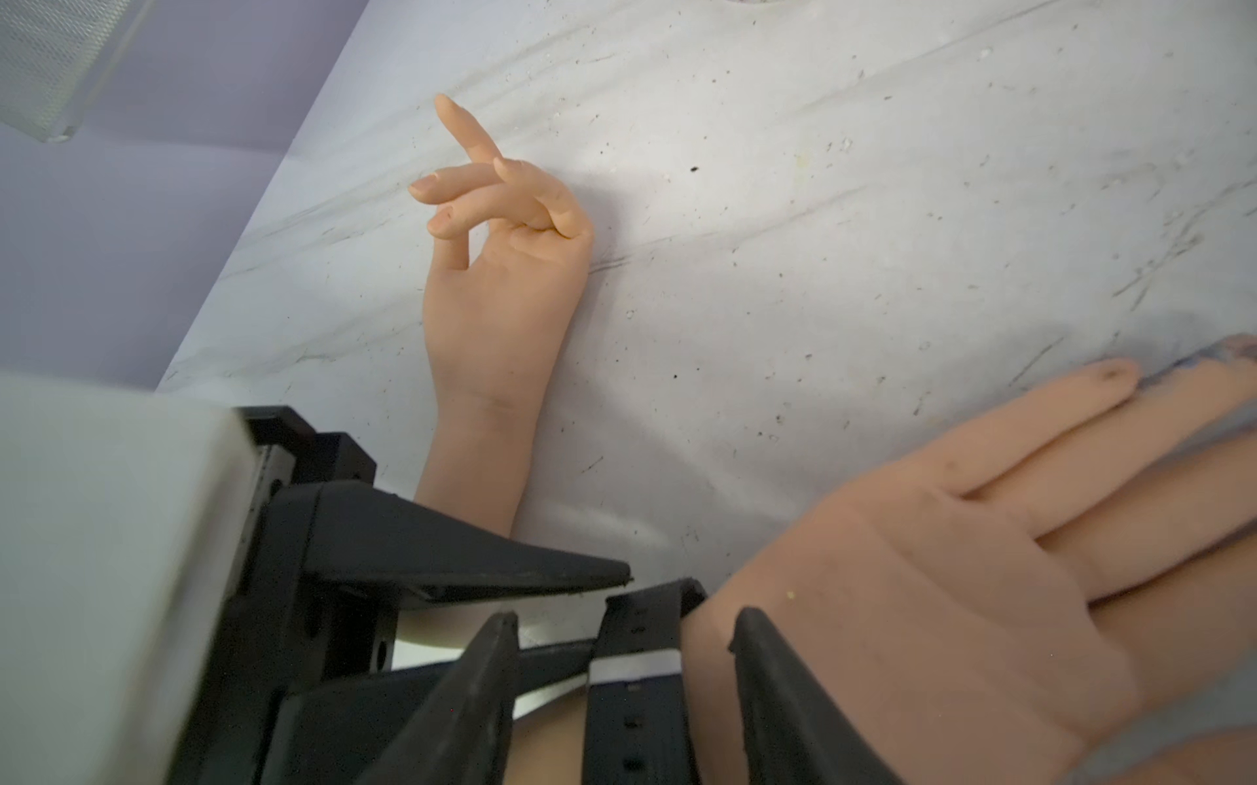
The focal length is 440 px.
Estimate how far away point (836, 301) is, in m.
0.17
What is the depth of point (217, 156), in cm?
44.0
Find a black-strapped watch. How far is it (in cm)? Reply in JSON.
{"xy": [639, 748], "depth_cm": 8.8}
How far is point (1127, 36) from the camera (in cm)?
14.8
